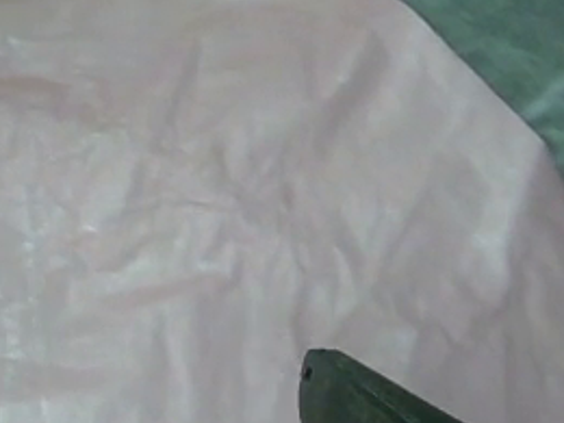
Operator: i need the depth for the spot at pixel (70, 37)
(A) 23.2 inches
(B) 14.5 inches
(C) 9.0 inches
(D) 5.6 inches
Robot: B
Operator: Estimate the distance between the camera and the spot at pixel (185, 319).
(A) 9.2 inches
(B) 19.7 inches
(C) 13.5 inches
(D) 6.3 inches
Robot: C
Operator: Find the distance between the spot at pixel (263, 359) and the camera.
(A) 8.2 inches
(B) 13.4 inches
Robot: B
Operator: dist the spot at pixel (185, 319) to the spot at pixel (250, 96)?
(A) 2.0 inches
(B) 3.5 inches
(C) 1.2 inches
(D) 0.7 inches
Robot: B
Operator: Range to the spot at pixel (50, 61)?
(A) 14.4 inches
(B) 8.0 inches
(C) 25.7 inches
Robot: A
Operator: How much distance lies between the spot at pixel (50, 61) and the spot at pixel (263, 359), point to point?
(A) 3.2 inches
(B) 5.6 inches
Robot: B
